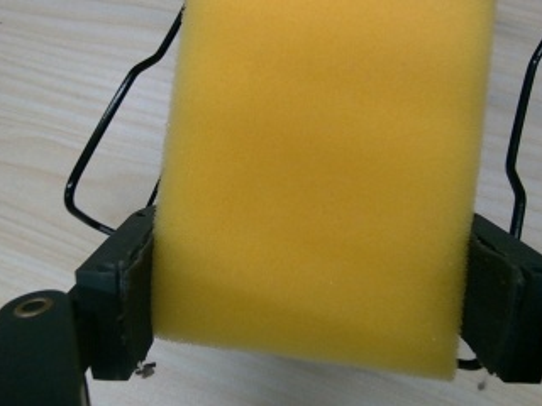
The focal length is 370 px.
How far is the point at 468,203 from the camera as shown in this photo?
0.078m

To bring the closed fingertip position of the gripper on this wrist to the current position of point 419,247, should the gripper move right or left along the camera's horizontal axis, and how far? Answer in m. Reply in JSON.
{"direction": "right", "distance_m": 0.023}

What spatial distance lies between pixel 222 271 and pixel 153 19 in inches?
7.67

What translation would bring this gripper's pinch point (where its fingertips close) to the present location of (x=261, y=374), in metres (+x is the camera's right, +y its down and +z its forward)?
(-0.012, 0.067, 0.048)

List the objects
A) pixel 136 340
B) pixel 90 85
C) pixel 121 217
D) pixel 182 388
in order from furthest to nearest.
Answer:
pixel 90 85, pixel 121 217, pixel 182 388, pixel 136 340

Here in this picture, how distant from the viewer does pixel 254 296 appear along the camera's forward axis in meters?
0.077

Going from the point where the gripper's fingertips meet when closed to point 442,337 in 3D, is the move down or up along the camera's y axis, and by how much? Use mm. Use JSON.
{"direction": "down", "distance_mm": 20}

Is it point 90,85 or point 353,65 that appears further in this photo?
point 90,85

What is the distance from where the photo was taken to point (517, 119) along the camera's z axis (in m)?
0.147

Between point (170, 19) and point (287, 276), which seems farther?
point (170, 19)

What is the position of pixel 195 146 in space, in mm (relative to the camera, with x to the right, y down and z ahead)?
(-16, -12, 78)

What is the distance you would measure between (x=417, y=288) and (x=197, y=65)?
66 millimetres

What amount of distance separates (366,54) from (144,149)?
14.5 centimetres

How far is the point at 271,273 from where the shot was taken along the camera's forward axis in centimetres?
7.7

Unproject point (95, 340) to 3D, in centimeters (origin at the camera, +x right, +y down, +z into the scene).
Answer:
(-3.3, 2.6, 6.8)

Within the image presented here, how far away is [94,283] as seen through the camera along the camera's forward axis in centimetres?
6.6

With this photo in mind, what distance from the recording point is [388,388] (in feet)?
0.516

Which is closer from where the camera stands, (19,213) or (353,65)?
(353,65)

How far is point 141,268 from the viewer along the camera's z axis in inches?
2.90

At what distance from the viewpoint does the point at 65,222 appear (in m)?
0.184

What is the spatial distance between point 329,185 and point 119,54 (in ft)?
0.610

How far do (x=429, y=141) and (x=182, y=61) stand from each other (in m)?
0.055

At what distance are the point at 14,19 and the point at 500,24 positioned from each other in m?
0.286

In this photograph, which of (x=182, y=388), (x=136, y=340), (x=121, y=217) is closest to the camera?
(x=136, y=340)

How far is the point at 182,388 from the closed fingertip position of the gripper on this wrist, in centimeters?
10.0

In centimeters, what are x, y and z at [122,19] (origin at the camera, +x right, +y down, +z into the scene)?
(-8.9, -11.0, 21.8)

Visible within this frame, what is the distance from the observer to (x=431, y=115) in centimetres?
7.6
